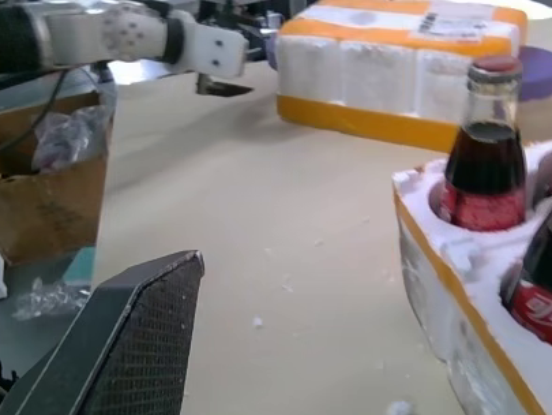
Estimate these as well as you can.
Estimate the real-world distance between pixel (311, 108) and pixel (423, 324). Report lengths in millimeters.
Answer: 317 millimeters
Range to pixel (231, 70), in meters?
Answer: 0.592 meters
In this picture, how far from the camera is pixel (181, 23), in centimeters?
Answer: 56.0 centimeters
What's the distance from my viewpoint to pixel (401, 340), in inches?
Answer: 14.1 inches
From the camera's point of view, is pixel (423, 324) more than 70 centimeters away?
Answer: no
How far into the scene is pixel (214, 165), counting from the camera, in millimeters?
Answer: 569 millimeters
